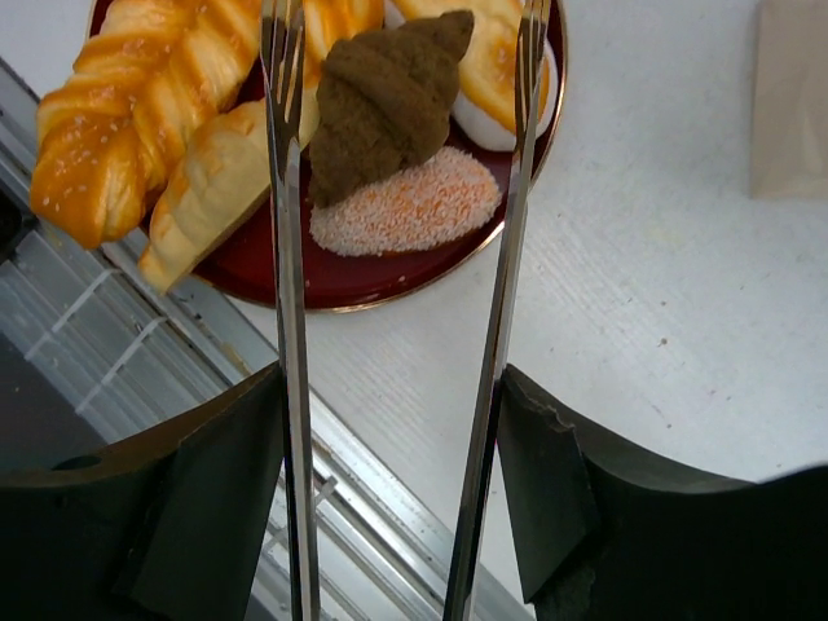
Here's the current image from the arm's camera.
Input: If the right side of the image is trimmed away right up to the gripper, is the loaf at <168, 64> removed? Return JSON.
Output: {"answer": "no"}
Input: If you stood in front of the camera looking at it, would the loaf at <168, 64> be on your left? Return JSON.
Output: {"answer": "no"}
